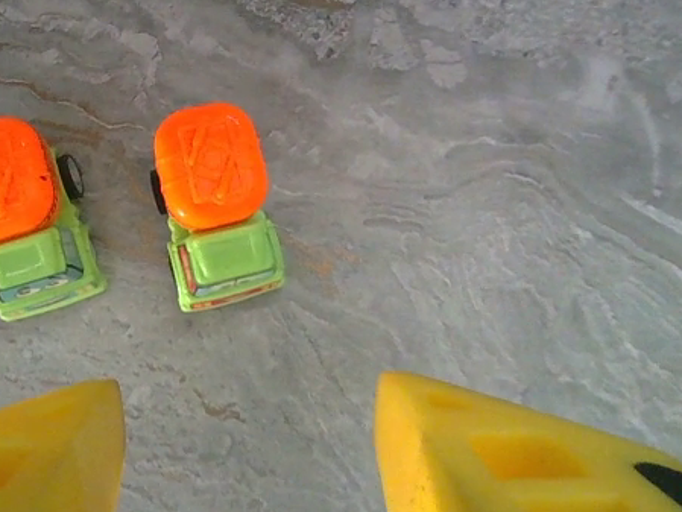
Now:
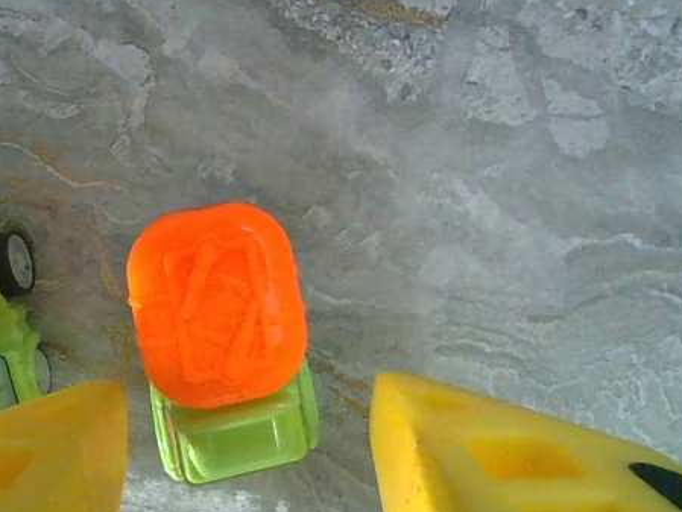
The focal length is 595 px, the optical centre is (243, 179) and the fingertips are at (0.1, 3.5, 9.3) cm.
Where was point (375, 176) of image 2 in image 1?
[314, 109]
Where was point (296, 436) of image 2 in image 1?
[265, 250]
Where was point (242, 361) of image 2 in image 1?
[228, 191]
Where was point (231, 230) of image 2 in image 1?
[218, 116]
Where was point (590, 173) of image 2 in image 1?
[456, 98]
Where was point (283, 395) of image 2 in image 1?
[256, 220]
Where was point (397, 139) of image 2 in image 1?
[326, 83]
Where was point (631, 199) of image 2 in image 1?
[485, 114]
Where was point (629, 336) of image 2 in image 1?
[493, 205]
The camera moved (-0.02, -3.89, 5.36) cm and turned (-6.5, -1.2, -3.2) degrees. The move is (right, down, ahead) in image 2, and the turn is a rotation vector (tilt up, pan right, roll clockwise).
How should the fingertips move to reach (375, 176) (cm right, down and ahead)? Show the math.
In image 1: (314, 109)
Lens distortion: small
Corrected for the turn = (314, 109) rotated by (6.5, 1.2, 3.2) degrees = (334, 44)
Parallax in y = 44 - 176 = -132 px
Pixels from centre = 44 - 179 = -135 px
Depth = (focal length * move down - pixels from centre * move ahead) / parallax = (595 * (-3.89) - (-135) * 5.36) / (-132) = (-2314.55 - (-723.6)) / (-132) = -1590.95 / (-132) = 12.1 cm
Right of the camera = (x - centre x) * depth / focal length = (375 - 243) * 12.1 / 595 = 2.7 cm
Down from the camera = (y - centre y) * depth / focal length = (176 - 179) * 12.1 / 595 = -0.1 cm
From the fingertips = (right, down, depth) - fingertips = (2.7, -0.1, 12.1) - (0.1, 3.5, 9.3) = (2.6, -3.6, 2.8) cm
Between the fingers? no
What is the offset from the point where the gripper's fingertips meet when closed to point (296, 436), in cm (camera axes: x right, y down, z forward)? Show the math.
In image 1: (265, 250)
Lens distortion: small
Corrected for the turn = (265, 250) rotated by (6.5, 1.2, 3.2) degrees = (275, 184)
Parallax in y = 184 - 436 = -252 px
Pixels from centre = 184 - 179 = 5 px
Depth = (focal length * move down - pixels from centre * move ahead) / parallax = (595 * (-3.89) - 5 * 5.36) / (-252) = (-2314.55 - 26.8) / (-252) = -2341.35 / (-252) = 9.3 cm
Right of the camera = (x - centre x) * depth / focal length = (296 - 243) * 9.3 / 595 = 0.8 cm
Down from the camera = (y - centre y) * depth / focal length = (436 - 179) * 9.3 / 595 = 4.0 cm
From the fingertips = (right, down, depth) - fingertips = (0.8, 4.0, 9.3) - (0.1, 3.5, 9.3) = (0.7, 0.5, 0.0) cm
Between the fingers? yes
